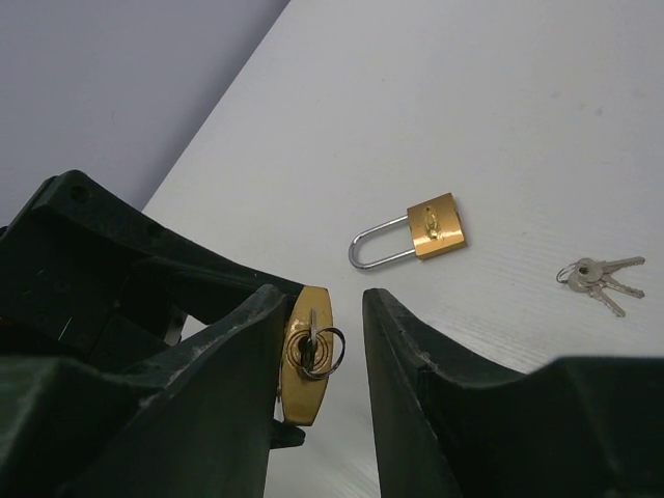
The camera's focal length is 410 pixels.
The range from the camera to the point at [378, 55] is 57.2cm.
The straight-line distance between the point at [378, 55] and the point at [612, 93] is 31.2cm.
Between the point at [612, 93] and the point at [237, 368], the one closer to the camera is the point at [237, 368].
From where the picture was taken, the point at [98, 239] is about 16.6cm away.
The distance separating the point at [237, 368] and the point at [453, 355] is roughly 4.4cm.
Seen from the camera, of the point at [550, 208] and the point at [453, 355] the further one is the point at [550, 208].
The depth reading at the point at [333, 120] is 55.3cm.
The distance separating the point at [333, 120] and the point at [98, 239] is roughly 43.3cm.
